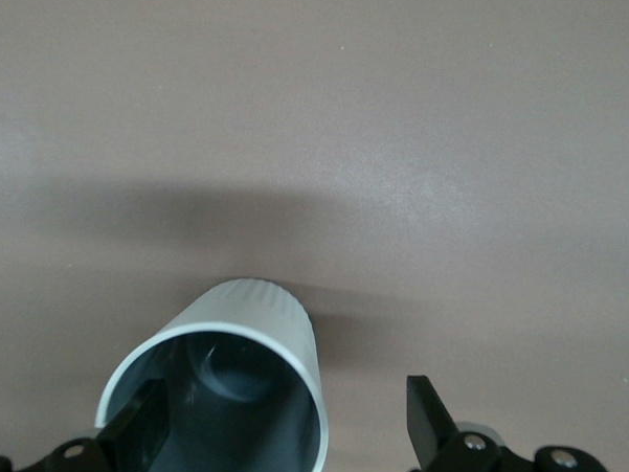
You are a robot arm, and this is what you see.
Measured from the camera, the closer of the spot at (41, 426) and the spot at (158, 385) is the spot at (158, 385).
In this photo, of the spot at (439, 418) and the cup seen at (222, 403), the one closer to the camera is the spot at (439, 418).
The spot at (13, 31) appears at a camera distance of 21.9 centimeters.
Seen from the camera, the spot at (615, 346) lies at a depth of 24.3 centimeters.
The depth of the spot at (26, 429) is 24.2 centimeters.
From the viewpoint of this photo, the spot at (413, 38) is 22.3 centimeters away.
